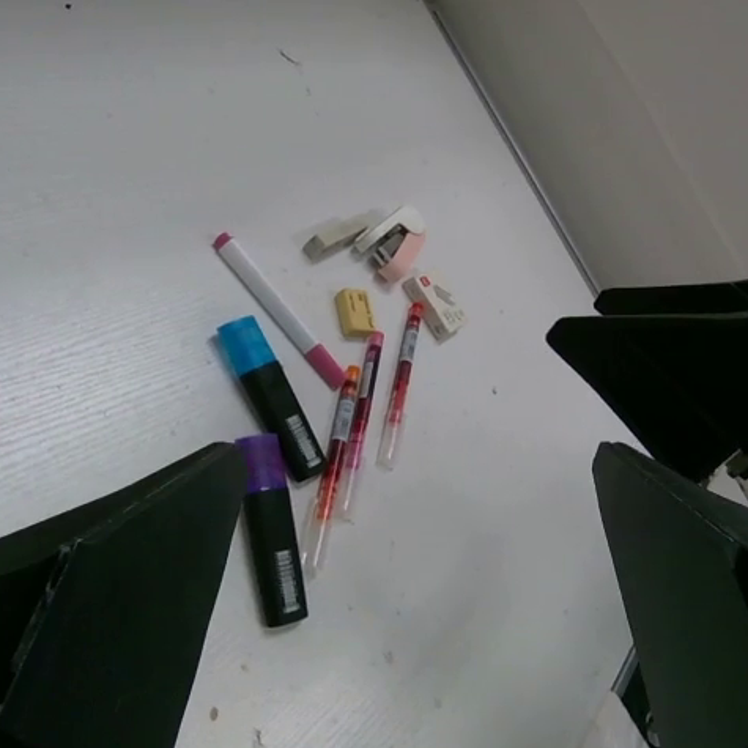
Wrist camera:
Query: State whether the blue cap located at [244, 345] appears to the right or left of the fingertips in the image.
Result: Left.
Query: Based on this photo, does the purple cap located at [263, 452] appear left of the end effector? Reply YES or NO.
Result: YES.
